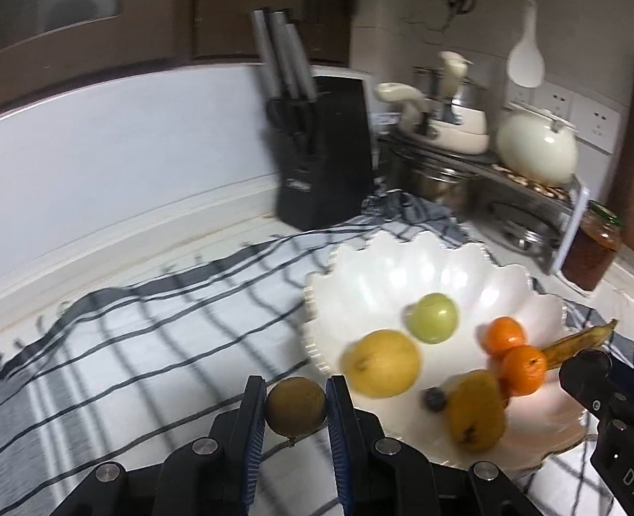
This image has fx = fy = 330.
**What's the camera depth reading for the spot at pixel (476, 66) in cm? No need to be exact.**
57

**Figure out the depth difference between the spot at pixel (285, 285) and the closer spot at pixel (224, 410)
(Unit: cm) No need to be exact.**
14

**i need the depth for the spot at pixel (156, 448)
(Unit: cm) No need to be exact.**
19

